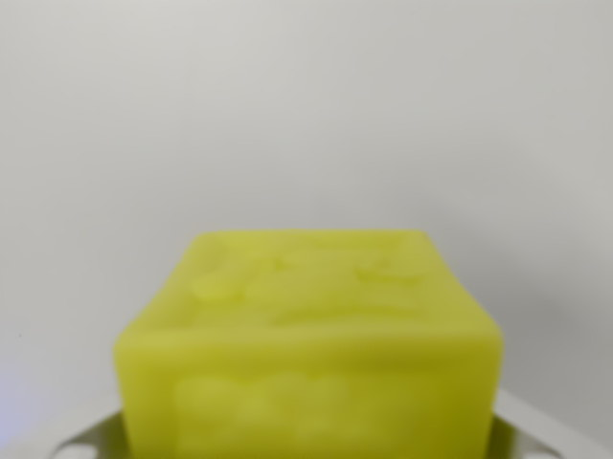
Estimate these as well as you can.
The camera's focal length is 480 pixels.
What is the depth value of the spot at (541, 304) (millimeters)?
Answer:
That's 316 millimeters.
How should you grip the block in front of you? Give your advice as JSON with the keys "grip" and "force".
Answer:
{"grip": "close on two opposite sides, keeping the block centred between the fingers", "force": "gentle at first, tightening only if it slips"}
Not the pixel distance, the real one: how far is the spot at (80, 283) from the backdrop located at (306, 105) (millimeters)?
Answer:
Close to 182 millimeters.
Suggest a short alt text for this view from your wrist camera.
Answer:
Blurry close-up of a yellow-green block on a pale grey surface
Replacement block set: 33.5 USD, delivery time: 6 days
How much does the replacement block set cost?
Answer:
33.5 USD
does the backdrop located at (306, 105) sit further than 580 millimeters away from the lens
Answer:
no
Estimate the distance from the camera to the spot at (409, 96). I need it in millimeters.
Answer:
That's 280 millimeters.
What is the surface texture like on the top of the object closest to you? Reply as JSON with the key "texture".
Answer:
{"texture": "uneven, with shallow bumps and dents inside a smoother rim"}
